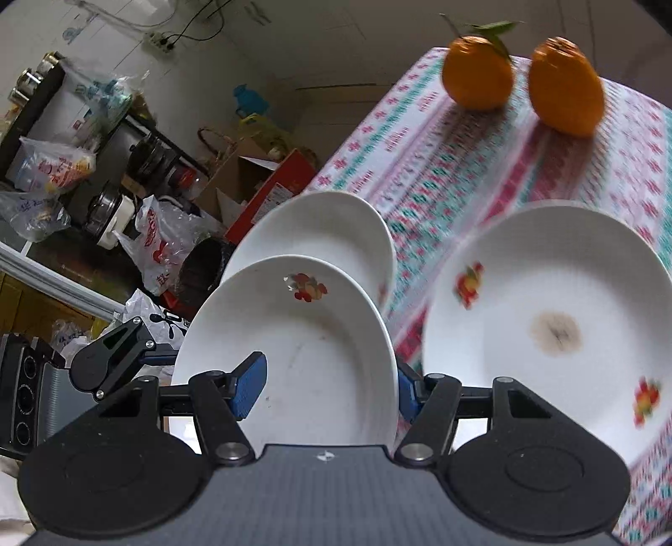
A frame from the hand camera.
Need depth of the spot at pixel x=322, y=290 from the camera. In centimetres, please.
16.5 centimetres or so.
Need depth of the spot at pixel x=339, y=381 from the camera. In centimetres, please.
15.8 centimetres or so.
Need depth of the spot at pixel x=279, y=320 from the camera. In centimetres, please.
19.0 centimetres or so.
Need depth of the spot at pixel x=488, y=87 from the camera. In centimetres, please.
22.2 centimetres or so.
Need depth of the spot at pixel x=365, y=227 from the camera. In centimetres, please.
25.4 centimetres or so.
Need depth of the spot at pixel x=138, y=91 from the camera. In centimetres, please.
86.4 centimetres or so.
